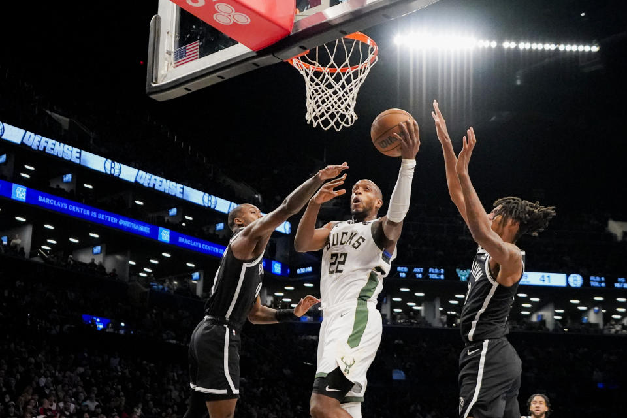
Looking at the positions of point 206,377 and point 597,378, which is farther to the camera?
point 597,378

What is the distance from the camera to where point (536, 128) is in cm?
3062

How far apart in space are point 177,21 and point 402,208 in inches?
106

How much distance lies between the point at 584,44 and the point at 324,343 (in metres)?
21.6

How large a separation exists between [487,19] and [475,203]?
59.7ft

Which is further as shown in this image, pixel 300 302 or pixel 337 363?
pixel 300 302

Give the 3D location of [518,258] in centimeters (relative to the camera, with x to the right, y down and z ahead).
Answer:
(139, 34, 473)

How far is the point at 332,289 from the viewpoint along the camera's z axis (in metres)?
5.05

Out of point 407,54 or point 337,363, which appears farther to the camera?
point 407,54

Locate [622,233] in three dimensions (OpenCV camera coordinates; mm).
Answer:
(15623, 1240, 35500)

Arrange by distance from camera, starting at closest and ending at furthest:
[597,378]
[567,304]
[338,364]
[338,364] < [597,378] < [567,304]

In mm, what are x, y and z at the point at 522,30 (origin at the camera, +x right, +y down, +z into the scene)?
(6684, -5704, 22391)

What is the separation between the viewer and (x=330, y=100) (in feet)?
24.1

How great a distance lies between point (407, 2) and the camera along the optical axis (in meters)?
4.69

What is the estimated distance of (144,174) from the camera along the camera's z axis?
29.8 metres

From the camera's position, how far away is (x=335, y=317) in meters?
4.89

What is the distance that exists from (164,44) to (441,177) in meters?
30.2

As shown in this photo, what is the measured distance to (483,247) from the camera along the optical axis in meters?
4.91

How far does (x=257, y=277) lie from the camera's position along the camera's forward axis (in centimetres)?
566

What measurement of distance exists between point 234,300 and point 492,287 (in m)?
1.96

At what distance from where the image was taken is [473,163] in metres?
34.4

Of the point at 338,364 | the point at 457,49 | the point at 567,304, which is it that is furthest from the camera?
the point at 567,304

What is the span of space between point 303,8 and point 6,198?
879 inches
